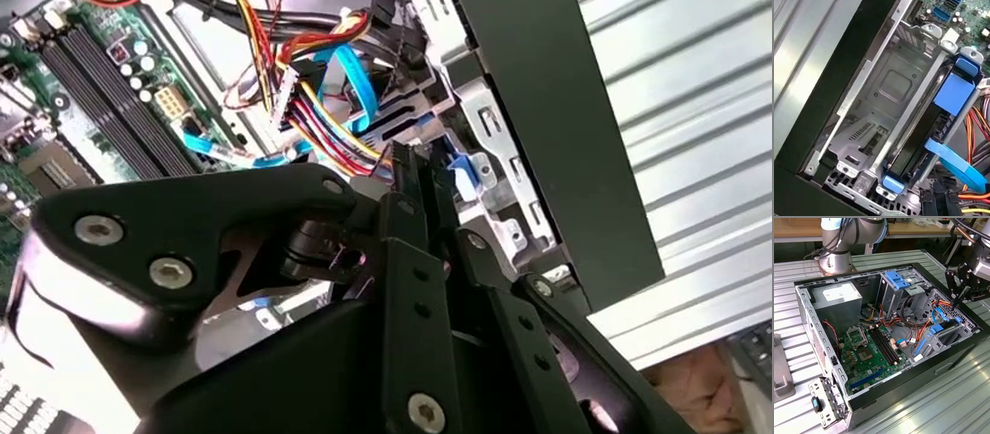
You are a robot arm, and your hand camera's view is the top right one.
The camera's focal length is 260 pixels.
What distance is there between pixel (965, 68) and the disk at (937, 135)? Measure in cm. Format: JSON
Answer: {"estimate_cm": 5.6}
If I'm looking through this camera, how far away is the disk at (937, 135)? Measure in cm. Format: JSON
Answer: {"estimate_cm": 19.9}
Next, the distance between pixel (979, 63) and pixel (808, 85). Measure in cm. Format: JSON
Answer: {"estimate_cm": 26.4}
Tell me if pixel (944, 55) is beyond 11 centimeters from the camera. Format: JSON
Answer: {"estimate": true}
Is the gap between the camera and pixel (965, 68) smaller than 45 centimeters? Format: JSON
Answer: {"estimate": true}
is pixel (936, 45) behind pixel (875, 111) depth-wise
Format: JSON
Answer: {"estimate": false}
